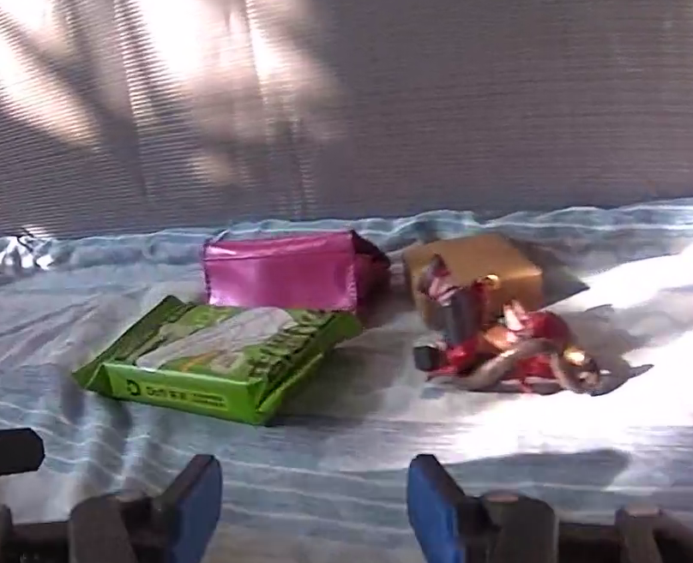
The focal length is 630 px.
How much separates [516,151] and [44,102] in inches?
15.16

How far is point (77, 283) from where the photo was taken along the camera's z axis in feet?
1.627

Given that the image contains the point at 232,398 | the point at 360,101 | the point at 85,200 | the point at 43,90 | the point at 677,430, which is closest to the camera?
the point at 677,430

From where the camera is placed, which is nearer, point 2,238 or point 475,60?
point 475,60

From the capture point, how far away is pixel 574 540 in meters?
0.083

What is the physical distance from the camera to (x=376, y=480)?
233 millimetres

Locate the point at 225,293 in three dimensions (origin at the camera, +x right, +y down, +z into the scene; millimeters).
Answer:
(-72, 7, 376)

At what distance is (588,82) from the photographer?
36.2cm

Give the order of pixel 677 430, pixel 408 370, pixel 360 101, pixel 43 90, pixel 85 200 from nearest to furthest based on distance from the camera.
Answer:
pixel 677 430, pixel 408 370, pixel 360 101, pixel 43 90, pixel 85 200

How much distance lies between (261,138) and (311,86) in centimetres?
5.7

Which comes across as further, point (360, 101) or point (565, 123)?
point (360, 101)

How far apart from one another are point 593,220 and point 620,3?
0.137m

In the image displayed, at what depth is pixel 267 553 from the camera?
206 millimetres

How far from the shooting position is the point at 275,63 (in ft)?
1.385

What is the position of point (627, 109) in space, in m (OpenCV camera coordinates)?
(0.175, -0.108, 0.361)

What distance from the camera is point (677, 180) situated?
1.209 ft

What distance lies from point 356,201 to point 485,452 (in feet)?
0.831

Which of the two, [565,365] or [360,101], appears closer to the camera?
[565,365]

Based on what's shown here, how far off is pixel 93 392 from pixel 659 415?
0.276 metres

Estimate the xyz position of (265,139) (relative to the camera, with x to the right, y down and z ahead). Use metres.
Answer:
(-0.058, -0.103, 0.452)

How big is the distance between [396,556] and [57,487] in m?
0.156

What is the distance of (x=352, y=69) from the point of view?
1.337 ft

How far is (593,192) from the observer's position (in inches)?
15.44
